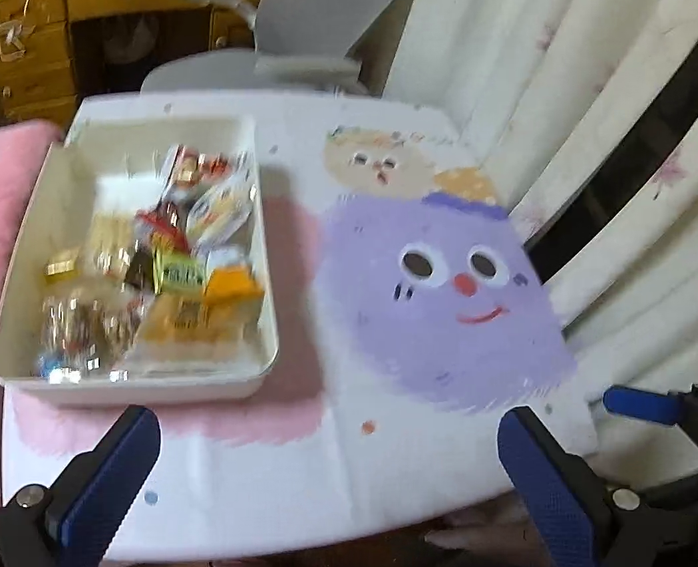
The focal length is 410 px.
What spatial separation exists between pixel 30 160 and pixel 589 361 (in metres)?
1.027

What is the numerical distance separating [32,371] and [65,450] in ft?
0.265

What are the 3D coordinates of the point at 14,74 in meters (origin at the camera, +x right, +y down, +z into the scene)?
(-1.146, -0.750, 0.930)

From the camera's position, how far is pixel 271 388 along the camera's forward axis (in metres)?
0.382

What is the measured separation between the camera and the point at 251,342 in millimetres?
384

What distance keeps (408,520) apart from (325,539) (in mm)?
82

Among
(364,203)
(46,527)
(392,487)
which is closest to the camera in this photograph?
(46,527)

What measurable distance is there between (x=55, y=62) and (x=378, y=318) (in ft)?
4.605

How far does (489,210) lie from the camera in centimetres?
62.3

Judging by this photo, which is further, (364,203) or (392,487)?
(364,203)

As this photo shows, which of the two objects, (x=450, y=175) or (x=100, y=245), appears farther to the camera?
(x=450, y=175)

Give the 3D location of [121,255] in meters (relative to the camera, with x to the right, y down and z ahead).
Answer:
(-0.257, -0.033, 0.414)

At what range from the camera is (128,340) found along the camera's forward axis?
348 millimetres

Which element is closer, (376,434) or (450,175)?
(376,434)

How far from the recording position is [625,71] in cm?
39.2

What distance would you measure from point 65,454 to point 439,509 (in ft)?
1.196

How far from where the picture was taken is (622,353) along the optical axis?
45.8 centimetres

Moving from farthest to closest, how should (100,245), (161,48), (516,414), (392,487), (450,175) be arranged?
1. (161,48)
2. (450,175)
3. (100,245)
4. (392,487)
5. (516,414)

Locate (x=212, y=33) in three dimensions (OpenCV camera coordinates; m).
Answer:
(-0.455, -0.866, 1.167)

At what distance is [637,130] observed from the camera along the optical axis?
1.471 feet

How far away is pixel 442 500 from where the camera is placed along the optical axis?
36.0 cm

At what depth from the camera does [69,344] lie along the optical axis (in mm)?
311

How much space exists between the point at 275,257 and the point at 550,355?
1.238 ft
